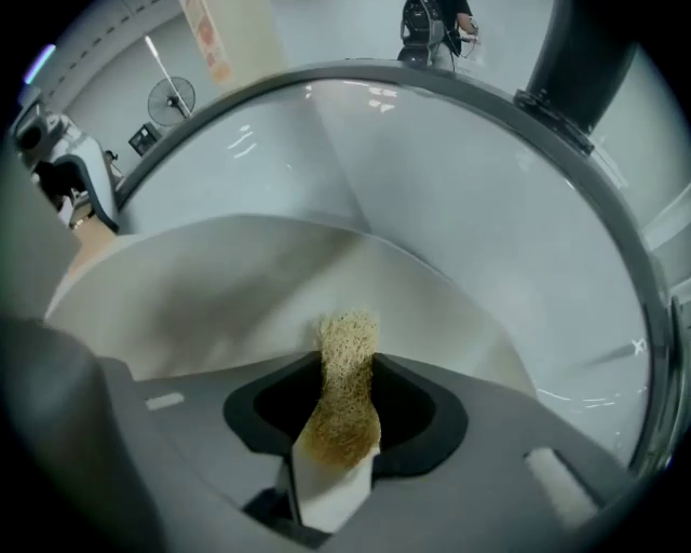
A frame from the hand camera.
Need depth of the scrub sponge @ column 347, row 378 from the camera. Tell me briefly.
I'd estimate 95 millimetres.

Estimate depth: the spot at pixel column 325, row 379. Tell me briefly.
Roughly 93 millimetres.

Report the point-to-point distance between the spot at pixel column 325, row 379 and the scrub sponge @ column 347, row 378. Tell me briefly.
It's about 14 millimetres.

